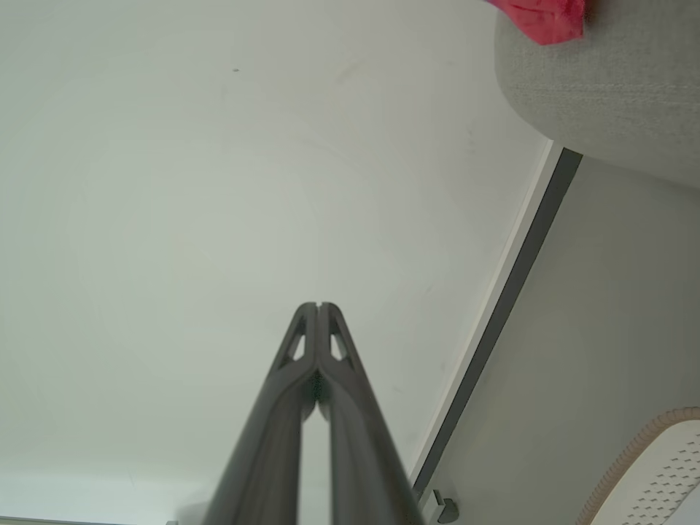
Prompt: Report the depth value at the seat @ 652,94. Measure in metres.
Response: 0.202 metres

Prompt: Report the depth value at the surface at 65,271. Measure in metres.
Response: 0.613 metres

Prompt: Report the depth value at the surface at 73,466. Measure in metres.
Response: 0.829 metres

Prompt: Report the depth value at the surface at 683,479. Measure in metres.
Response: 0.362 metres

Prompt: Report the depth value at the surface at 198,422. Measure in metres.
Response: 0.819 metres

